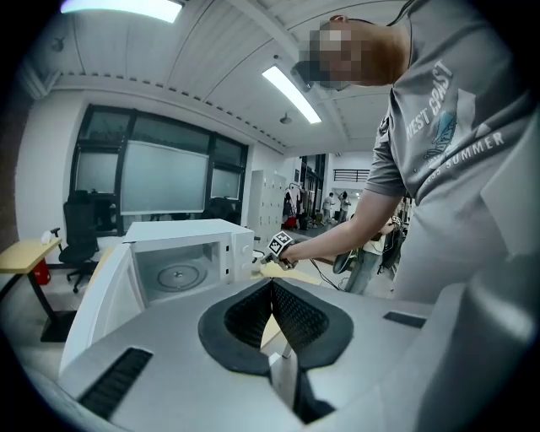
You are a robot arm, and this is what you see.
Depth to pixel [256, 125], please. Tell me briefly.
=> Pixel [256, 125] appears at a camera distance of 2637 millimetres.
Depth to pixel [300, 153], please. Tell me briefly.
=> Pixel [300, 153] appears at a camera distance of 3530 millimetres.
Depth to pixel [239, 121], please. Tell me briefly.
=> Pixel [239, 121] appears at a camera distance of 2419 millimetres.
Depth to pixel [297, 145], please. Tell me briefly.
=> Pixel [297, 145] appears at a camera distance of 3519 millimetres.
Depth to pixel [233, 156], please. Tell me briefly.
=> Pixel [233, 156] appears at a camera distance of 3016 millimetres.
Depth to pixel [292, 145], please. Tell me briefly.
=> Pixel [292, 145] appears at a camera distance of 3582 millimetres.
